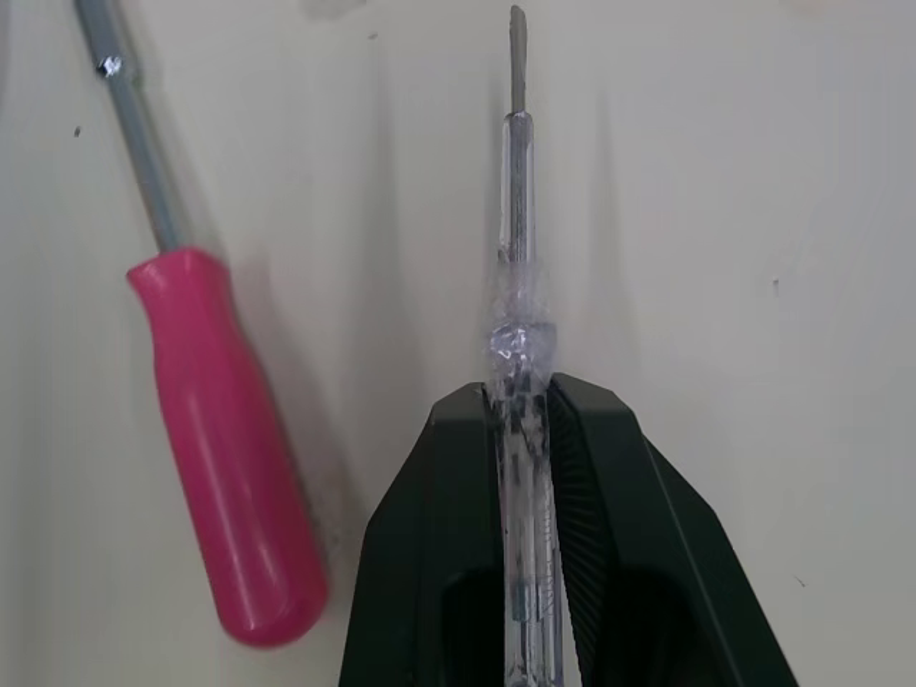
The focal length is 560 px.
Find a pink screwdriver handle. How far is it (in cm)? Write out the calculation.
Pixel: (262, 561)
Endpoints: (176, 251), (284, 641)
Size in pixels = sqrt((284 - 176)^2 + (641 - 251)^2) = 405 px
Physical size ≈ 9.1 cm
Depth = focal length * physical size / size in pixels = 560 * 9.1 / 405 = 12.6 cm
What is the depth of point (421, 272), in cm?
14.1
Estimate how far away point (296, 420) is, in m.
0.139
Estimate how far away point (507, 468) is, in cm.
9.5
